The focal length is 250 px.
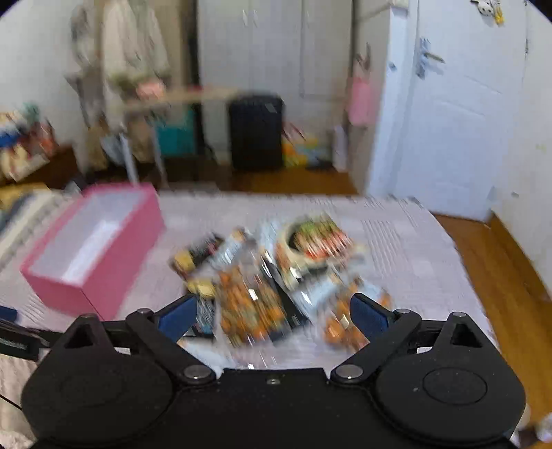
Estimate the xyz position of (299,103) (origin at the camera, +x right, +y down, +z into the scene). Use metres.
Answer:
(0.201, -0.983, 1.674)

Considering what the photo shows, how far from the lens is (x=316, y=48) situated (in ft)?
4.621

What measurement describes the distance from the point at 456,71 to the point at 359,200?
1.096 m

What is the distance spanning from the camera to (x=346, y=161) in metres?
1.825

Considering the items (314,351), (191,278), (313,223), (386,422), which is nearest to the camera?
(386,422)

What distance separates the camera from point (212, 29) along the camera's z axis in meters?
1.250

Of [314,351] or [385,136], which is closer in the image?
[314,351]

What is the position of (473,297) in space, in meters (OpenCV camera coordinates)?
(0.410, 0.119, 0.395)

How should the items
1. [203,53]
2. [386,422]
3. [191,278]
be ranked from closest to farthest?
[386,422] < [191,278] < [203,53]

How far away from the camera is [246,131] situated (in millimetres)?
1568

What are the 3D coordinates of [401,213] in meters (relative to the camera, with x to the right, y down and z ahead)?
(0.338, -0.068, 0.615)

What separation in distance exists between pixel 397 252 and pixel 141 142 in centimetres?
165.0

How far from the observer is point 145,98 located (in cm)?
100.2

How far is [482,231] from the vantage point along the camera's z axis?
1345mm

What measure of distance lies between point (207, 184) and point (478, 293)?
168.2 cm

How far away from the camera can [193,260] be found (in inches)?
18.39

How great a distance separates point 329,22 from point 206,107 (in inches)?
42.95

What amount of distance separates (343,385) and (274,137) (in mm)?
1717

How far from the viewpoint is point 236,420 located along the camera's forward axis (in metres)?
0.042

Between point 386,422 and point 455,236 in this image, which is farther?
point 455,236

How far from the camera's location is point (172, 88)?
157.4 centimetres

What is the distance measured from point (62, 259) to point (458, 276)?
2.830 feet

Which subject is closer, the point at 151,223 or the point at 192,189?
the point at 151,223
